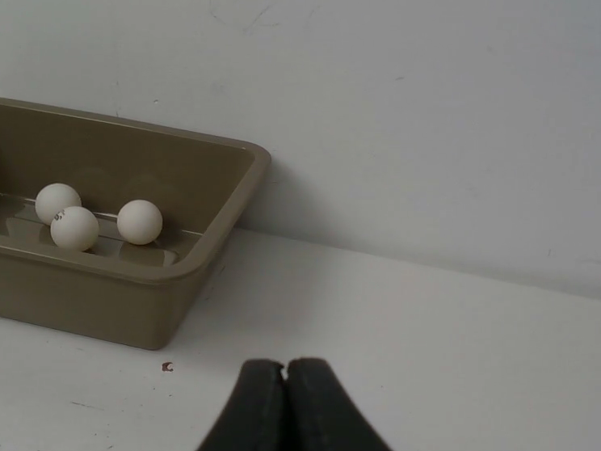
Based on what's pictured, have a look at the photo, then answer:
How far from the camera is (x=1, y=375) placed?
0.503 meters

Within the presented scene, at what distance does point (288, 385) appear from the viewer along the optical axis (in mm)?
104

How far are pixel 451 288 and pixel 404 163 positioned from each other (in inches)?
4.60

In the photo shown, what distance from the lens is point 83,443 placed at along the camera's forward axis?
460mm

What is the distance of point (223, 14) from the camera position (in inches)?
24.02

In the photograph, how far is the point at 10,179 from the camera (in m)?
0.707

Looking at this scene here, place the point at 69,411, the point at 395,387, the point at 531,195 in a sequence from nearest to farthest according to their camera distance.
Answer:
the point at 69,411
the point at 395,387
the point at 531,195

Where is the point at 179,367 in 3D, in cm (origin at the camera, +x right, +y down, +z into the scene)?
(-8.8, 10.3, 52.8)

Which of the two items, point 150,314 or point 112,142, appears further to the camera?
point 112,142

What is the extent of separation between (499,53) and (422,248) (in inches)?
7.56

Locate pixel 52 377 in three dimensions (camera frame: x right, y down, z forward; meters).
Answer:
(-0.173, 0.106, 0.506)

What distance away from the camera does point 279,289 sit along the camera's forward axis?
624 mm

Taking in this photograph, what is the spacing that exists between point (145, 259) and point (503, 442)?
0.328 m

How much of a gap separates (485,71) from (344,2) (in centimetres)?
12.4

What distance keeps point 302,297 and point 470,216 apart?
0.168 meters

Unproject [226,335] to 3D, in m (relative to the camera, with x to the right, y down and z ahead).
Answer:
(-0.057, 0.086, 0.565)

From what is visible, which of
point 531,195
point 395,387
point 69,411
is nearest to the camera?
point 69,411

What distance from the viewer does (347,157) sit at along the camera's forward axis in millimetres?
653

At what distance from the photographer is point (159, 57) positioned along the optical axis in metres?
0.644

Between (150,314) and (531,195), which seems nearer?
(150,314)

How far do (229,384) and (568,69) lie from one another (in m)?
0.349

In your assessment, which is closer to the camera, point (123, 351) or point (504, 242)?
point (123, 351)

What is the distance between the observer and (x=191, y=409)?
0.495 m
